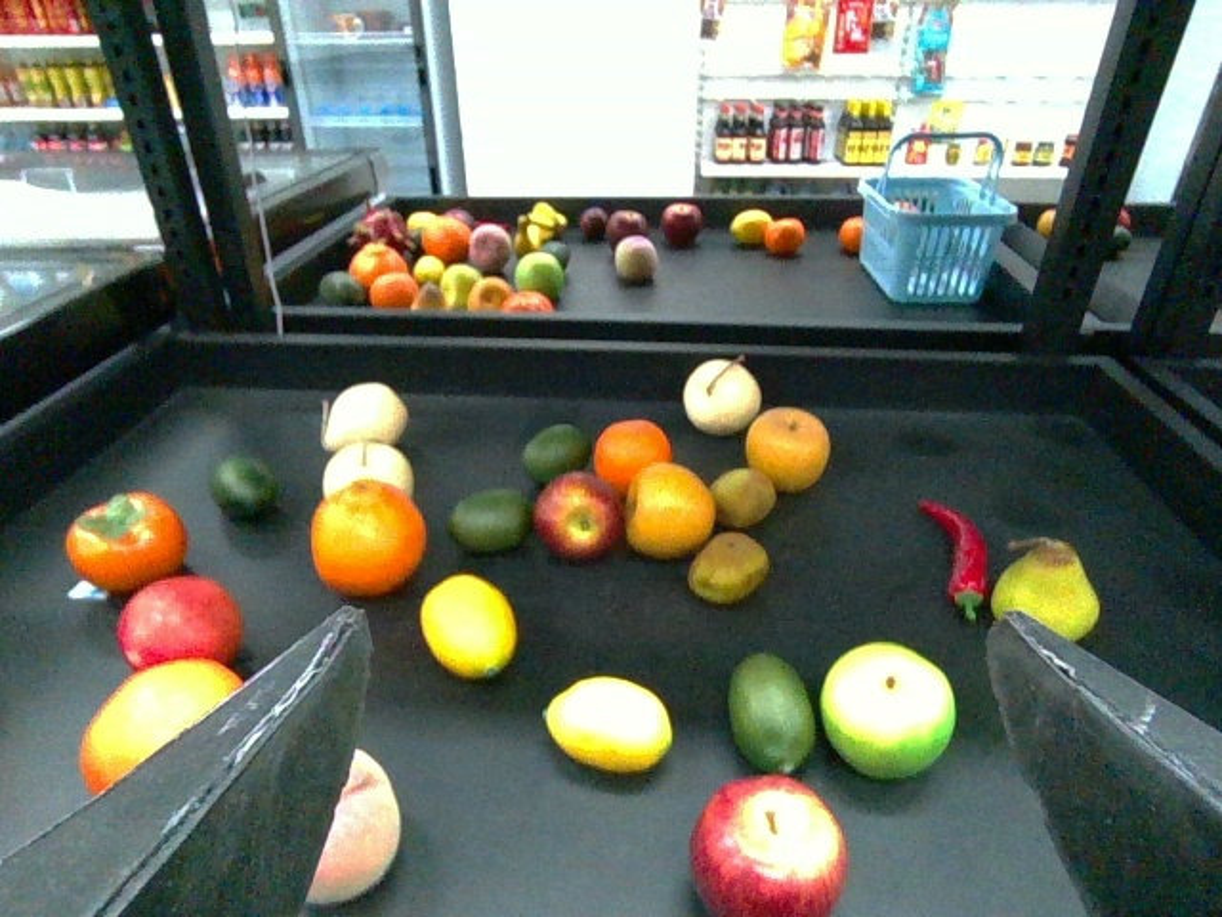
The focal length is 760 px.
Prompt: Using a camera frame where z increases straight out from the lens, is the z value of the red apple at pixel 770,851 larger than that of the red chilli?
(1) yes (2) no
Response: 2

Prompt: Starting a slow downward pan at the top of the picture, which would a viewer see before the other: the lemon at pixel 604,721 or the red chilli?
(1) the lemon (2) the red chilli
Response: 2

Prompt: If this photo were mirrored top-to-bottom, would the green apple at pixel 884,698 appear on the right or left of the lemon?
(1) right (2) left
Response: 1

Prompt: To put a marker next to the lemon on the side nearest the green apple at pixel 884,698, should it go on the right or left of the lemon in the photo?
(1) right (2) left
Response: 1

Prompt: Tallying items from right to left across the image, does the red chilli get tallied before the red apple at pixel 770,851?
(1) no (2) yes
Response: 2

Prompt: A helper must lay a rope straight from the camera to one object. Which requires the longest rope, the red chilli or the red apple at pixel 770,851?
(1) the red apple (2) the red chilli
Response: 2

